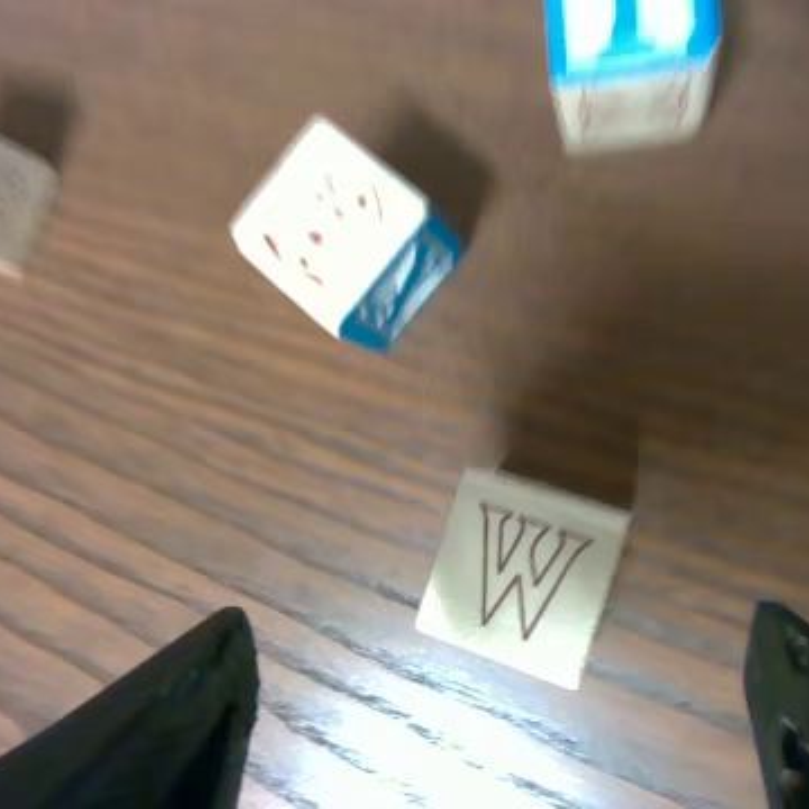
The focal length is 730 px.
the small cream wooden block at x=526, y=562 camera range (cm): 12.9
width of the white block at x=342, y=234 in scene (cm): 4.1
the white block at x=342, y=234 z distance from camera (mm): 142
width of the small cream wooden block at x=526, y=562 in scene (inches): 1.2
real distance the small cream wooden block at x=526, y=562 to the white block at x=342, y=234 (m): 0.071
